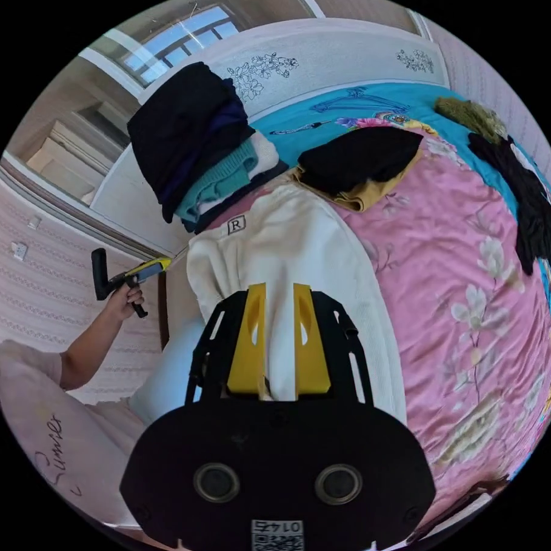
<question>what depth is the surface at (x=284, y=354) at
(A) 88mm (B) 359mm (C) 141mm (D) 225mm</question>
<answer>D</answer>
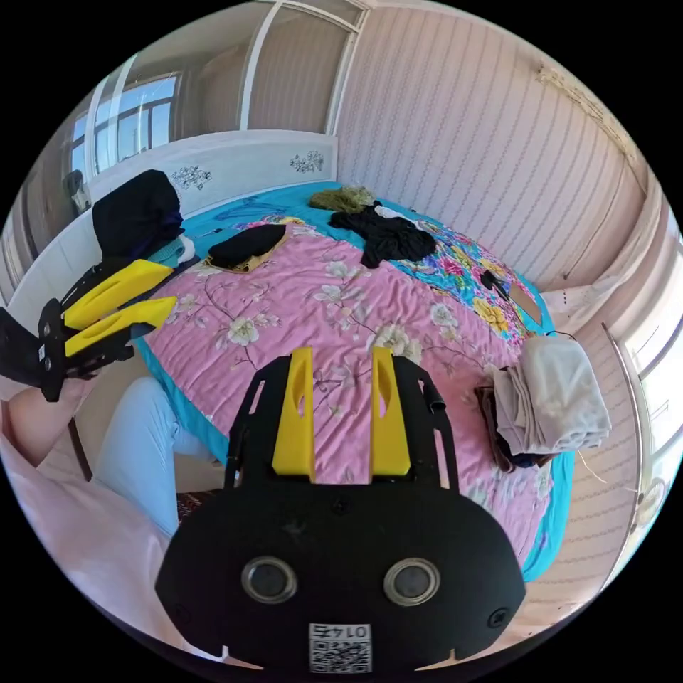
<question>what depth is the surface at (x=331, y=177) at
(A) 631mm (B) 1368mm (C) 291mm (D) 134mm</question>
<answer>B</answer>
